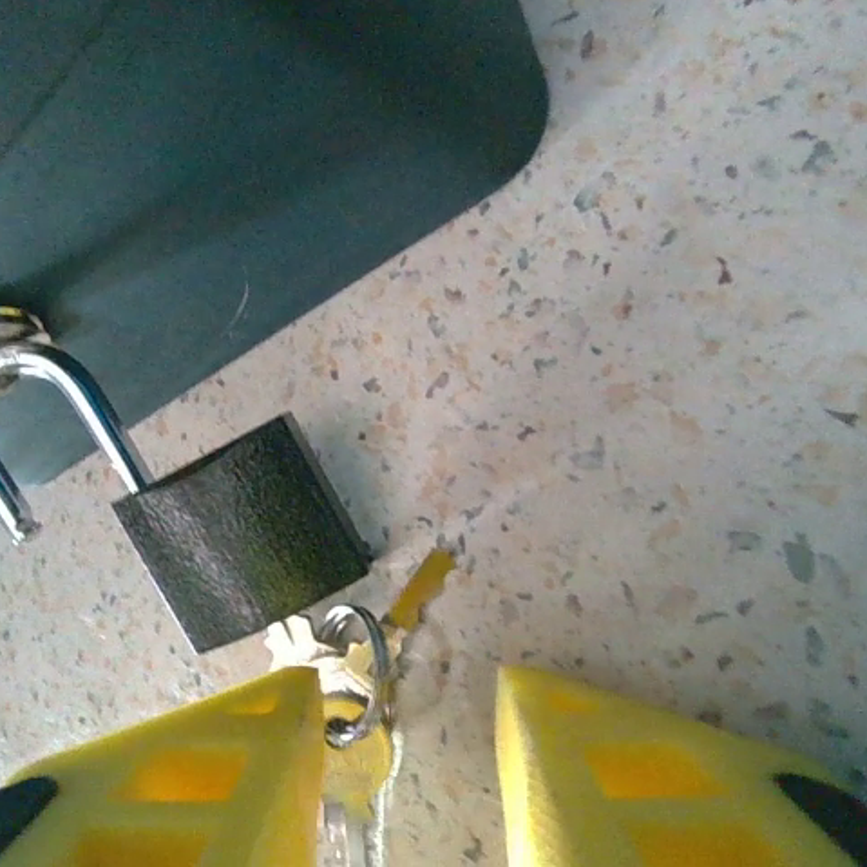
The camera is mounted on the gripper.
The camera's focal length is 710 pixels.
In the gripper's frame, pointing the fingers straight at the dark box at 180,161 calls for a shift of 27 mm left and 65 mm up.
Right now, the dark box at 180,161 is 73 mm from the gripper tips.
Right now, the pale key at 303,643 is 29 mm from the gripper tips.
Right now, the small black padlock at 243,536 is 34 mm from the gripper tips.
